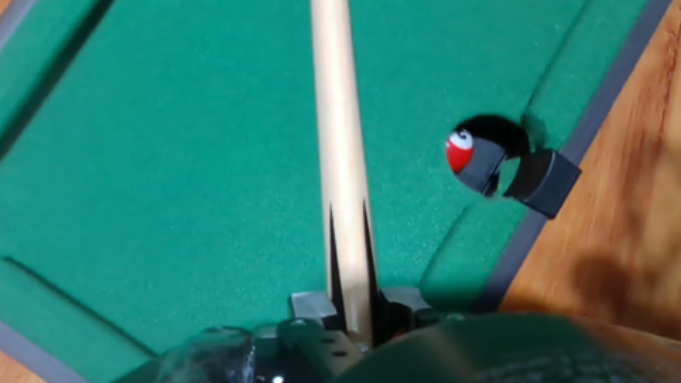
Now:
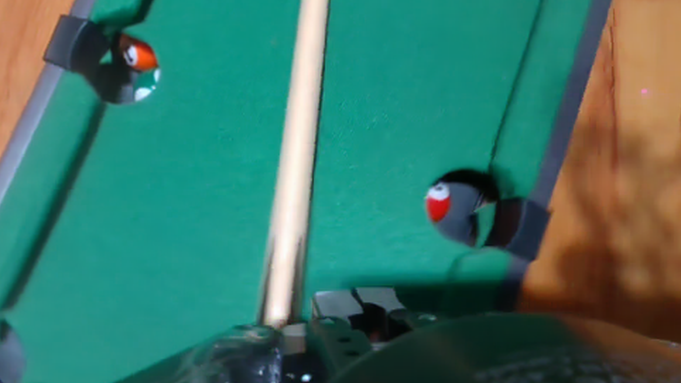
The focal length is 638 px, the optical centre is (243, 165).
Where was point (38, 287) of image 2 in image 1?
[22, 154]
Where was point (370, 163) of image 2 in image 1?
[395, 91]
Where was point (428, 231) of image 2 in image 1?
[444, 173]
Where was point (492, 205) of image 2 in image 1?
[517, 159]
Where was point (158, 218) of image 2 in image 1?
[159, 107]
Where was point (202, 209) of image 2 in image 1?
[206, 107]
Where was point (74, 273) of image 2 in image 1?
[61, 147]
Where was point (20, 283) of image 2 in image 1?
[3, 146]
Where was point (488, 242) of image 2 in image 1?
[507, 192]
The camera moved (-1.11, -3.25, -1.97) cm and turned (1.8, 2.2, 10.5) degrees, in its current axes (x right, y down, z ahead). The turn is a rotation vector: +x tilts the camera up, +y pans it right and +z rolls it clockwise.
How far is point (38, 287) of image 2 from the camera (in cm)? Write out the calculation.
In image 1: (22, 154)
Lens distortion: small
With the camera's turn undone = (22, 154) rotated by (-1.8, -2.2, -10.5) degrees = (-2, 217)
Shift in y = 217 - 287 = -70 px
Pixels from centre = 217 - 165 = 52 px
Depth = (focal length · move down - pixels from centre · move ahead) / shift = (638 · (-3.25) - 52 · (-1.97)) / (-70) = (-2073.5 - (-102.44)) / (-70) = -1971.06 / (-70) = 28.2 cm
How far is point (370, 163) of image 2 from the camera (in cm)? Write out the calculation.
In image 1: (395, 91)
Lens distortion: small
With the camera's turn undone = (395, 91) rotated by (-1.8, -2.2, -10.5) degrees = (355, 88)
Shift in y = 88 - 163 = -75 px
Pixels from centre = 88 - 165 = -77 px
Depth = (focal length · move down - pixels from centre · move ahead) / shift = (638 · (-3.25) - (-77) · (-1.97)) / (-75) = (-2073.5 - 151.69) / (-75) = -2225.19 / (-75) = 29.7 cm
